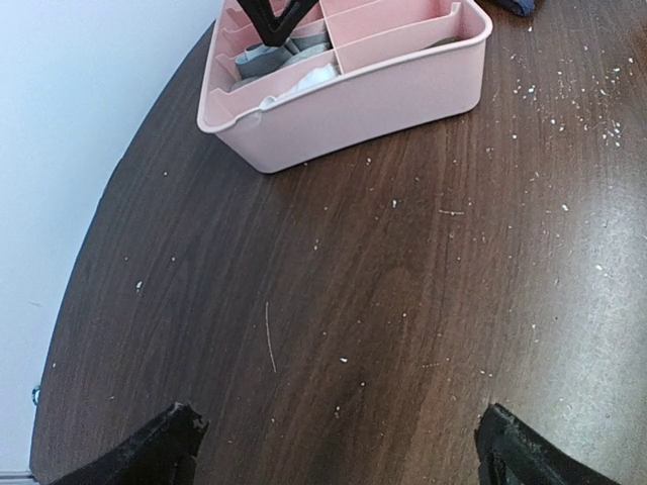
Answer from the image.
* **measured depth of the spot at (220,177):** 332 mm
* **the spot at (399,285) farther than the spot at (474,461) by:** 58 mm
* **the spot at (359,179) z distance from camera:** 274 mm
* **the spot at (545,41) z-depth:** 260 mm
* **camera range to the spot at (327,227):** 268 mm
